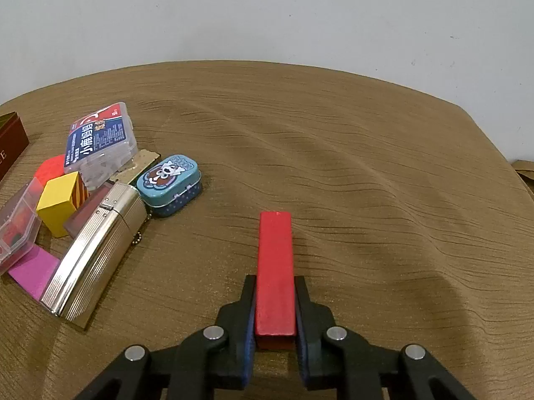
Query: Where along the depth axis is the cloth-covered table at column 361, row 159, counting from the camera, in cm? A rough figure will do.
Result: 20 cm
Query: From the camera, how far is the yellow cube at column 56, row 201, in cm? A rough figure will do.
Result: 12 cm
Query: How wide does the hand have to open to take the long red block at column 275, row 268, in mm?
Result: 16 mm
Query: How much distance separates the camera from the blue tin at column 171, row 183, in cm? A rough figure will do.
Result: 15 cm
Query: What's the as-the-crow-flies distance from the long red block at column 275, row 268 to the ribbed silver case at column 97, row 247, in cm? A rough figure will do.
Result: 9 cm
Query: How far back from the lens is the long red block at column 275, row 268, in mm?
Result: 109 mm
